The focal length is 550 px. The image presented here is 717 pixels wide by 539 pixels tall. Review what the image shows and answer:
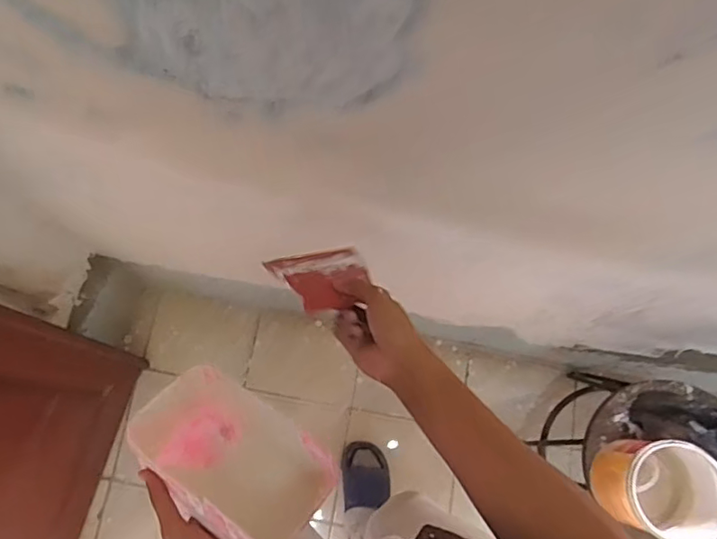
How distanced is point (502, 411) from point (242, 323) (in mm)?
772

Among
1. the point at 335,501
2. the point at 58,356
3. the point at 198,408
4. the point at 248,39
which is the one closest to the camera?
the point at 248,39

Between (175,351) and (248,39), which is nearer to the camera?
(248,39)

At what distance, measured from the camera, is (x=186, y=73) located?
51.6 centimetres

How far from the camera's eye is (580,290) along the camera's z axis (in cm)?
98.4

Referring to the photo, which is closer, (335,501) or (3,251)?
(3,251)

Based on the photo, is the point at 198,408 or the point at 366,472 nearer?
the point at 198,408

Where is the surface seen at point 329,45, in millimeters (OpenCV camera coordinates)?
(-24, -179, 444)

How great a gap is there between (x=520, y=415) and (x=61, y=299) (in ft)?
3.93

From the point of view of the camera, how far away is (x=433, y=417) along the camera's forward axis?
1.693 ft

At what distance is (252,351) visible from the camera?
5.068 ft

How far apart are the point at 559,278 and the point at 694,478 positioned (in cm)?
40.6

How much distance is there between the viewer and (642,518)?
0.91m

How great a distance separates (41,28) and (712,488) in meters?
1.12

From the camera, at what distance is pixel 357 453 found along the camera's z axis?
4.740ft

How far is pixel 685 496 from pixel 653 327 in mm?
300

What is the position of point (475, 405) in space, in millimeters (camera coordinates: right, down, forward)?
(107, 126, 512)

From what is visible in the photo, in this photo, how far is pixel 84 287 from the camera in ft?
4.16

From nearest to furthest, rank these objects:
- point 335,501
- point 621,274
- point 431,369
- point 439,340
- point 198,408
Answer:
point 431,369 < point 198,408 < point 621,274 < point 335,501 < point 439,340

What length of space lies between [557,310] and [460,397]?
0.65m

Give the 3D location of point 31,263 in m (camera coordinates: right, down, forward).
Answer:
(-0.640, -0.011, 1.039)

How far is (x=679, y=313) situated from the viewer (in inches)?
38.34

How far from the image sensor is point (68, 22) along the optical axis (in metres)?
0.47
